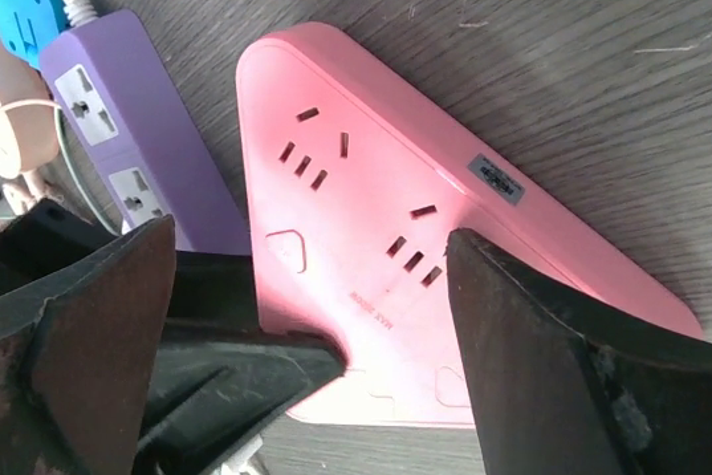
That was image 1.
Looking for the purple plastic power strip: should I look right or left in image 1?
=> left
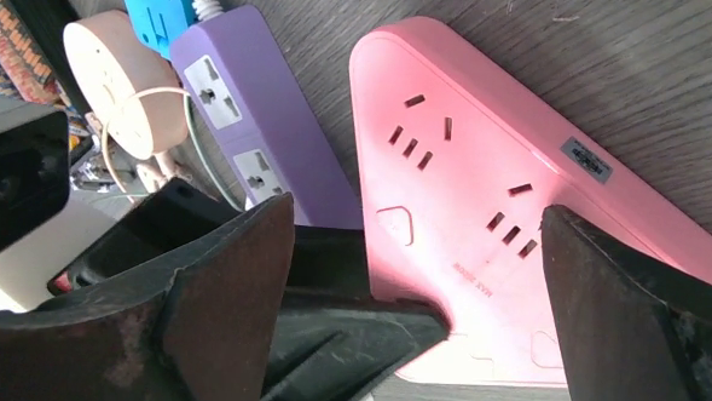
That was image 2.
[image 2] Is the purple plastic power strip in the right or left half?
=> left
